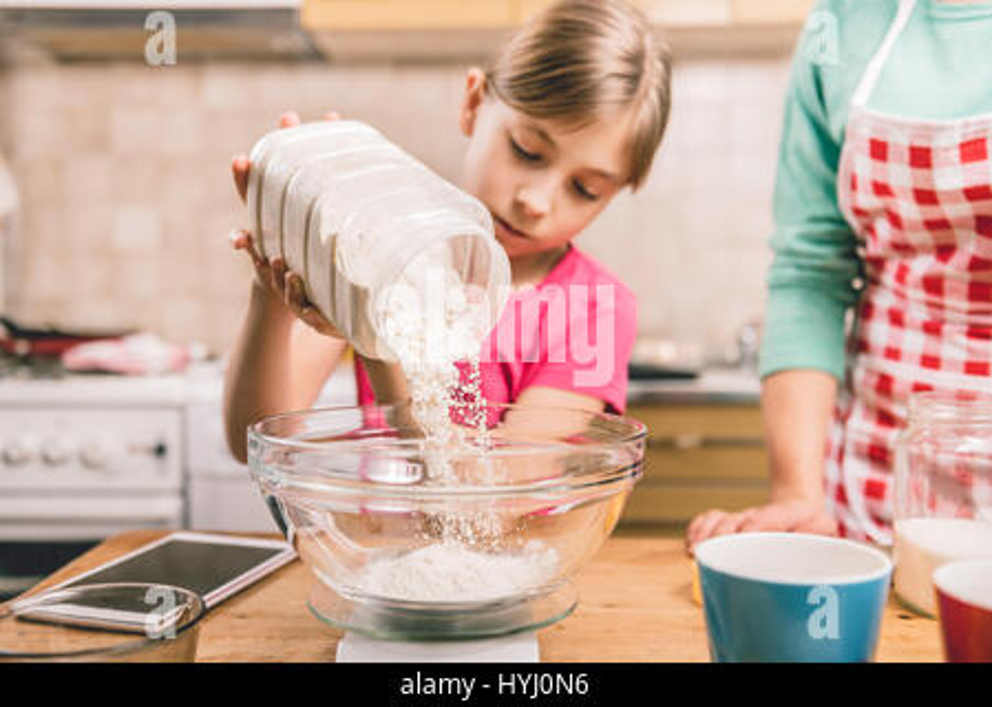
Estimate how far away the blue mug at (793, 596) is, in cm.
36.9
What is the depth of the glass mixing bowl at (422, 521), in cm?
48.1
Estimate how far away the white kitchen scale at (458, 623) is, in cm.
44.9
